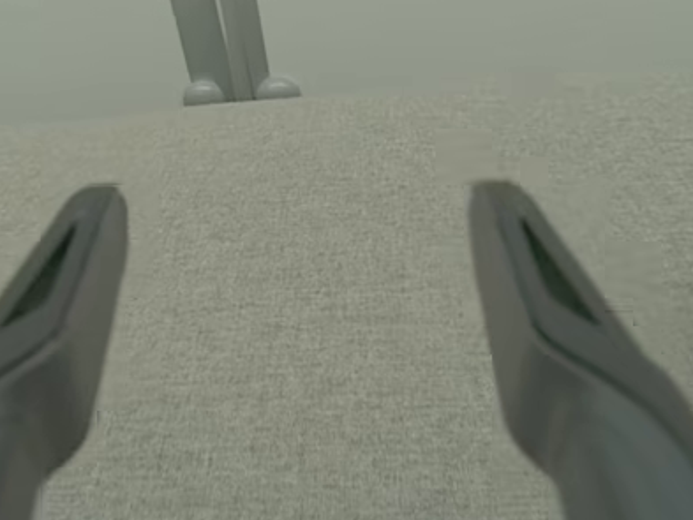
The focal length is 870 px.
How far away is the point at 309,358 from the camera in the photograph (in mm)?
286

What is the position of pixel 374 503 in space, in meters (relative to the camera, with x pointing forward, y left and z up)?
(0.244, -0.007, -0.064)

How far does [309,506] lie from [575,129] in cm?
22.1

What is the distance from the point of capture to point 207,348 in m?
0.294

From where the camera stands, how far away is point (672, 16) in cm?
70.8

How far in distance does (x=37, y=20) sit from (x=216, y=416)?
1.897 ft

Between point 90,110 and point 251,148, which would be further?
point 90,110

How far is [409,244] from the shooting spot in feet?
1.076

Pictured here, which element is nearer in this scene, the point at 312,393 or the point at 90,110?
the point at 312,393

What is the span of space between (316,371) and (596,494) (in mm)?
206

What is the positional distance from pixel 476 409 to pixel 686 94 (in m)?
0.221

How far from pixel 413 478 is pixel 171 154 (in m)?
0.219

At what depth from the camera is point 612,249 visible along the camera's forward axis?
31.5 centimetres

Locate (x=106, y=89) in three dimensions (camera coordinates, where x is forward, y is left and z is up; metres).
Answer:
(0.772, 0.220, 0.156)

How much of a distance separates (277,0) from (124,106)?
183 millimetres

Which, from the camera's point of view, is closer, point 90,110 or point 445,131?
point 445,131

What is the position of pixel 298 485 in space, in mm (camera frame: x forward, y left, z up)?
(250, 14, -61)

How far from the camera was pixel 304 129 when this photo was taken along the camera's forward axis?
42.0 cm

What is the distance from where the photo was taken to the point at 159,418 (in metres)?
0.272

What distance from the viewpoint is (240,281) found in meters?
0.320

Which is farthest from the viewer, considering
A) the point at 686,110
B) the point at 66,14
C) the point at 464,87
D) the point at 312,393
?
the point at 66,14

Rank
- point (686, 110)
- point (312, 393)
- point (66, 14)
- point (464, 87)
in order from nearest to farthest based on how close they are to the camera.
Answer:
point (312, 393) → point (686, 110) → point (464, 87) → point (66, 14)

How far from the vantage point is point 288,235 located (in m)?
0.339
